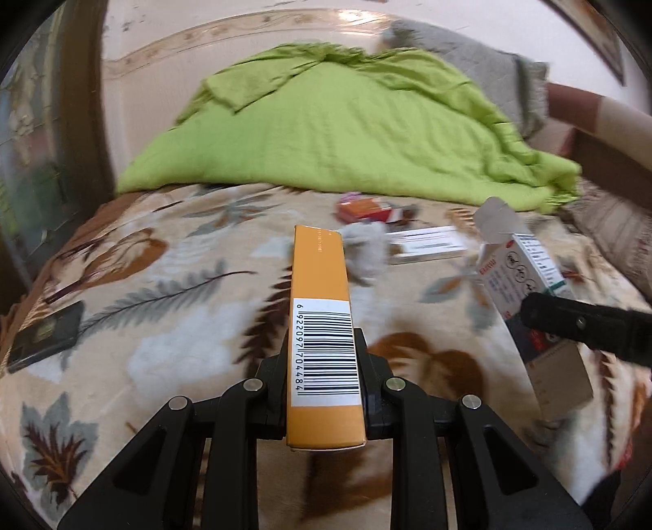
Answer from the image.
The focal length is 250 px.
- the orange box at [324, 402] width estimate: 23 millimeters
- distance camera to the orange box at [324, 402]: 72 millimeters
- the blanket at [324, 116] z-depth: 472 millimeters
